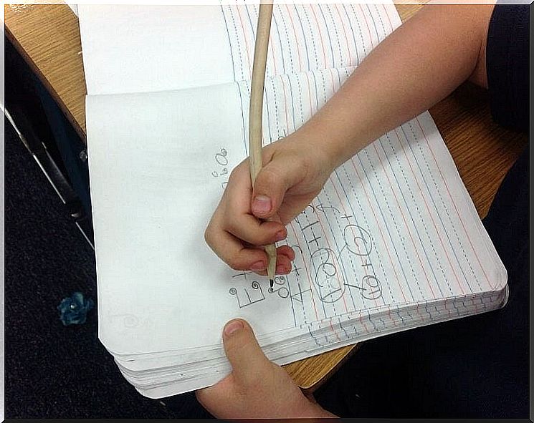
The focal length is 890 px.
Side to side, the width of the notebook located at (190,158) is about 27.5 centimeters.
The distance between the lens and the notebook located at (190,158) is 55.6 centimeters.
